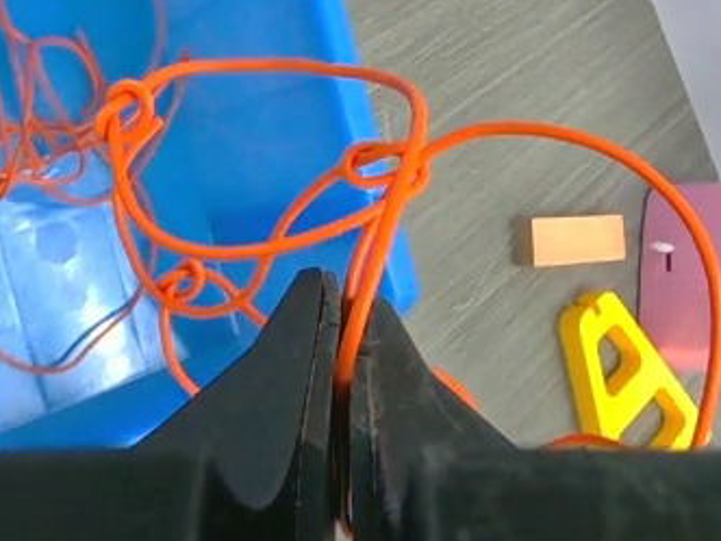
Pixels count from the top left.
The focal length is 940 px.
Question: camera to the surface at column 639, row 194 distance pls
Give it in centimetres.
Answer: About 56.7 centimetres.

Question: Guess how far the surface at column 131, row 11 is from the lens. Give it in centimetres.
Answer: Depth: 36.7 centimetres.

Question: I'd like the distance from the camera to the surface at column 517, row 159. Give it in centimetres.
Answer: I'd say 50.5 centimetres.

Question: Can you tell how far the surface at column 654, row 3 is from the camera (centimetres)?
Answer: Somewhere near 58.3 centimetres.

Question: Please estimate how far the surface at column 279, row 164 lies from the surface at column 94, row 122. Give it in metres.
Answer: My estimate is 0.073 metres.

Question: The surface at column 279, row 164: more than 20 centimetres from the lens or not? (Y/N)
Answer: Y.

